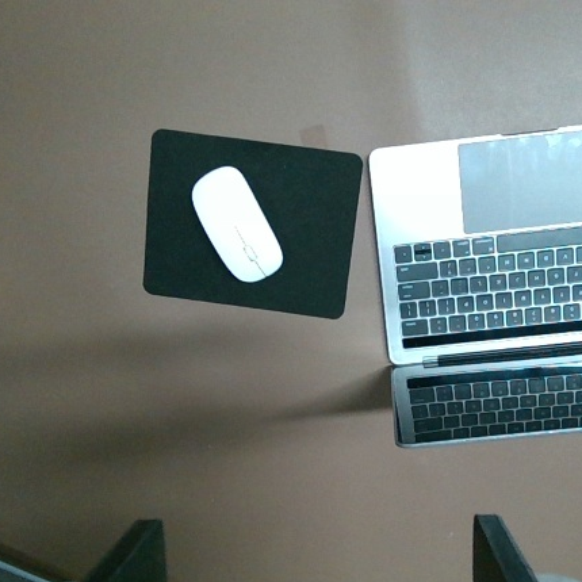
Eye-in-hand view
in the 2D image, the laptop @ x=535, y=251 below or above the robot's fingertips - above
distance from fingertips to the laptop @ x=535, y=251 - 16.2 in
